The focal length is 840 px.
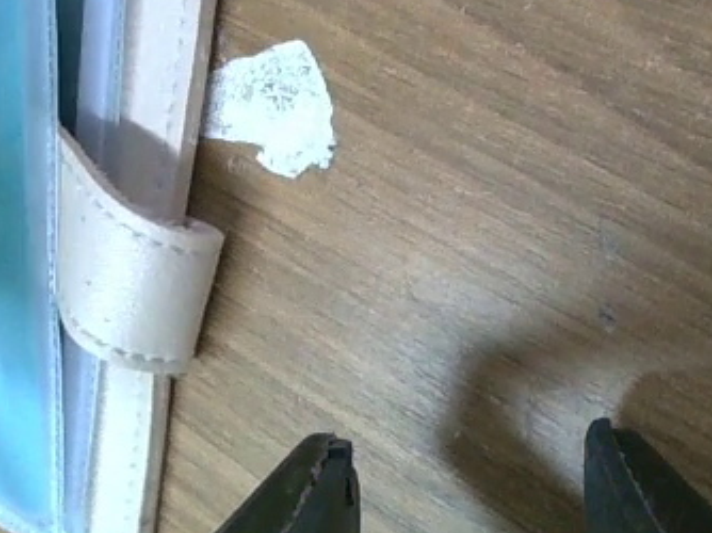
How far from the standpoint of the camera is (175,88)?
11.9cm

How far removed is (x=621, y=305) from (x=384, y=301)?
32 millimetres

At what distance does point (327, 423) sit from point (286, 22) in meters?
0.055

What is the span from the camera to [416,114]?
0.340 ft

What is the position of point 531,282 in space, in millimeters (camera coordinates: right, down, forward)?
(21, 2, 98)

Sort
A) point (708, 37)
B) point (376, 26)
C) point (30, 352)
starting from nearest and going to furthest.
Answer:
point (708, 37) < point (376, 26) < point (30, 352)

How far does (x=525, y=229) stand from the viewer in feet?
0.321

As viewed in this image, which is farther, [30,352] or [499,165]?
[30,352]

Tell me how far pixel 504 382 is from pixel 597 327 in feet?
0.047

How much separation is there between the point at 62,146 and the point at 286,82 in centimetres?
3.2

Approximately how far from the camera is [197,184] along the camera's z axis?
4.94 inches

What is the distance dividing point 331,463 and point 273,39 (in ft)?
0.188

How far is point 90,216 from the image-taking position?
0.379 ft

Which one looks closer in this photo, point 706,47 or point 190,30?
point 706,47

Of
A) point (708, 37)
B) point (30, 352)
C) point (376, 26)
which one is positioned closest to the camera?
point (708, 37)

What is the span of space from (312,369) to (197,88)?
0.043 m

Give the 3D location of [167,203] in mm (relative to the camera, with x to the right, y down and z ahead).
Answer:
(-26, -9, 123)

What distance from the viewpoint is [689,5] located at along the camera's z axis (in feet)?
0.273

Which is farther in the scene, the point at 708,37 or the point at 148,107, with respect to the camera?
the point at 148,107

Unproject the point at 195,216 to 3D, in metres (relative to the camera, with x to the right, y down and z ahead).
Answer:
(-0.023, -0.008, 0.127)

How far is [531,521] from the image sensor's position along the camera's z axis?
4.07 inches

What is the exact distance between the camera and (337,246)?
113mm

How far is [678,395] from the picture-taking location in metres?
0.091
